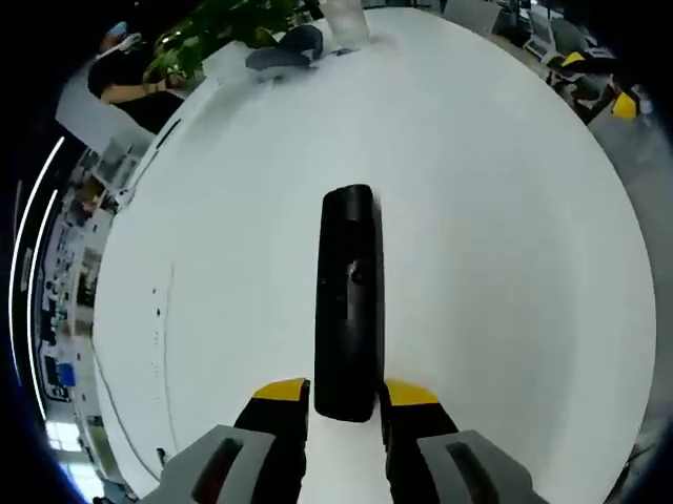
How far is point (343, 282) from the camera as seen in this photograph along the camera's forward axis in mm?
134

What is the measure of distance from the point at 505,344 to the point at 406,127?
0.20 metres

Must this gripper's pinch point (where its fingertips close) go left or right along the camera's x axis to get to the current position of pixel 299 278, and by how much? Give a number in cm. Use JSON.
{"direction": "left", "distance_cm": 3.2}

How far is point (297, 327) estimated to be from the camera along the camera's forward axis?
0.485 ft

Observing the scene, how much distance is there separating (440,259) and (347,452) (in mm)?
146

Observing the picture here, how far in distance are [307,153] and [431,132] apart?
0.12 metres

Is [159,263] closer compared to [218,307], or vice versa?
[218,307]

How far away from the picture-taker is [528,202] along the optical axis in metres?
0.13

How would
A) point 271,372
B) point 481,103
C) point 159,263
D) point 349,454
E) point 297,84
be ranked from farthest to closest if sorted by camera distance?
point 297,84, point 159,263, point 481,103, point 271,372, point 349,454

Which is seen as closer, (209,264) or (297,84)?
(209,264)

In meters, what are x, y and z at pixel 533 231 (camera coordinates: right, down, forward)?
(0.139, -0.027, 0.121)

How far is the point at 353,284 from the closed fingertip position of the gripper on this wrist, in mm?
42

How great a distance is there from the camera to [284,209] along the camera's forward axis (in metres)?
0.18

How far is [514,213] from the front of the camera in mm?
128

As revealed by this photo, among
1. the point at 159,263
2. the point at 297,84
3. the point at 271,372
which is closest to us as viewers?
the point at 271,372

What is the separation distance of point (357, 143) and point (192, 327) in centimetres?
23.4

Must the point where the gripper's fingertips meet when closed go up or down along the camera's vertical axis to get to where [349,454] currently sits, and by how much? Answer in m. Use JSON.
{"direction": "down", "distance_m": 0.077}

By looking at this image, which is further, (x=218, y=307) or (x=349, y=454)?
(x=218, y=307)

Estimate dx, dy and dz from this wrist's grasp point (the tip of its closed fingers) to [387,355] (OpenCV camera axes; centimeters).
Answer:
(2.7, 0.3, 0.4)

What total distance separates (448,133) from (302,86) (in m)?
0.23

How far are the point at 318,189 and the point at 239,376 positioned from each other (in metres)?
0.17

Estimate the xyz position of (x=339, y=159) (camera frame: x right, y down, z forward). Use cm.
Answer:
(-0.7, -9.6, 17.9)

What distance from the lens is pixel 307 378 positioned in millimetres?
136

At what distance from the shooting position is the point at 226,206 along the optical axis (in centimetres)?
20.2

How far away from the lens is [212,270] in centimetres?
18.3

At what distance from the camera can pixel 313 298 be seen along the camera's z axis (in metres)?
0.15

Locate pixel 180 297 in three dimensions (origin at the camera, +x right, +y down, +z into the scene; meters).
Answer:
(-0.179, 0.031, 0.189)
